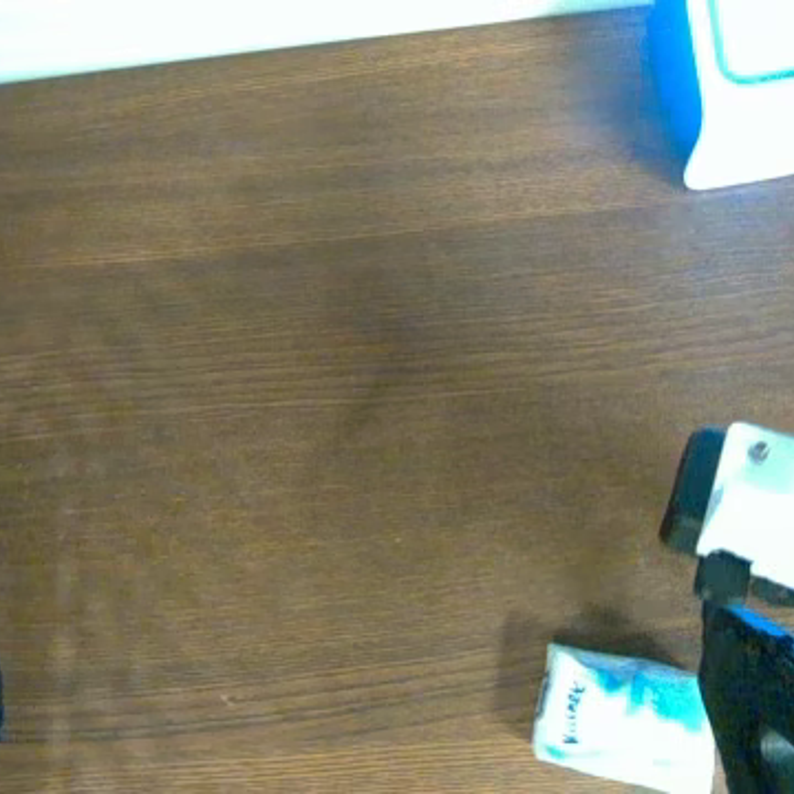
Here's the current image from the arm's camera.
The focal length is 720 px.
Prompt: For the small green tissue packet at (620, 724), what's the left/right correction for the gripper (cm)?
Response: I'd say 12.3 cm to the right.

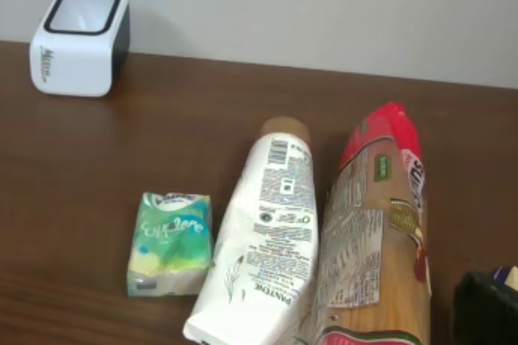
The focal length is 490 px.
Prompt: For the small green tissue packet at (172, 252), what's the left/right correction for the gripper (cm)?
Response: I'd say 2.5 cm to the left.

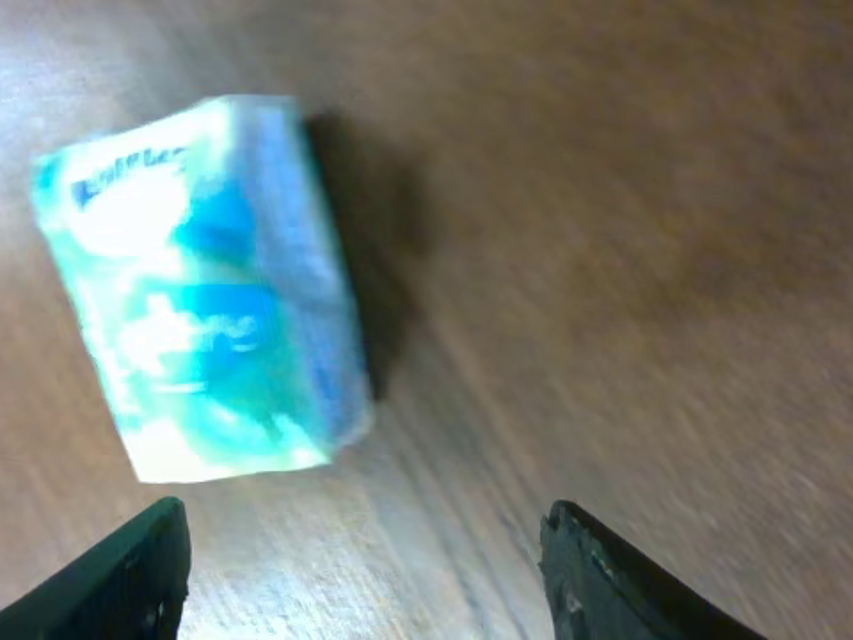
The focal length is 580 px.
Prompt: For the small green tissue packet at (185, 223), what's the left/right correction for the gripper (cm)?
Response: I'd say 3.3 cm to the left.

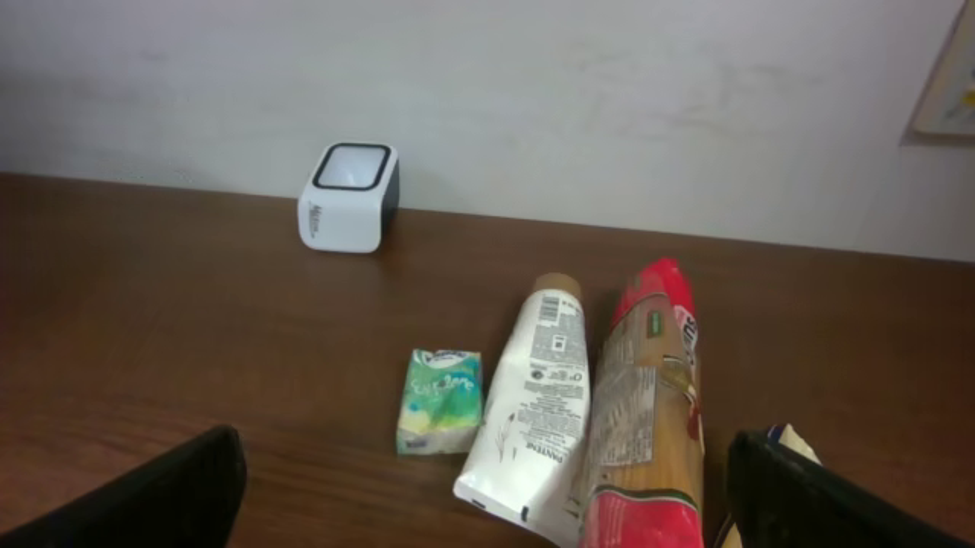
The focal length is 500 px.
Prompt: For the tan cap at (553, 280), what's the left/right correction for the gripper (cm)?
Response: I'd say 5.4 cm to the right.

